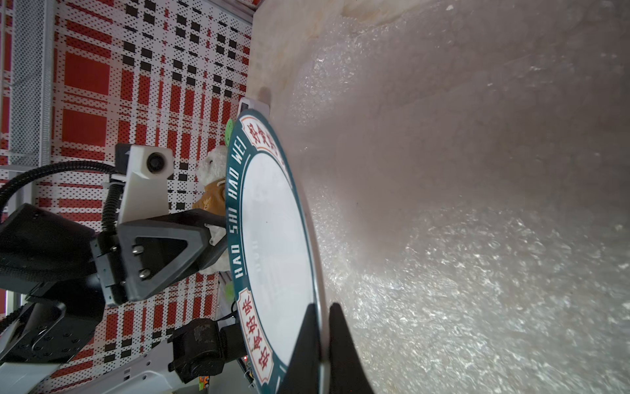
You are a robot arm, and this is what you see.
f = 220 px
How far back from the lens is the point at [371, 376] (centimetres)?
roughly 23.9 cm

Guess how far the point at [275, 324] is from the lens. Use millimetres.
roughly 166 mm

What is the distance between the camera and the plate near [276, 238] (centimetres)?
roughly 17.0 cm

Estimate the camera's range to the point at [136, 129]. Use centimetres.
roughly 57.3 cm

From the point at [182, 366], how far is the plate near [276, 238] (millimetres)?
roughly 373 mm

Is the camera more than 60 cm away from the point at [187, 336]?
no

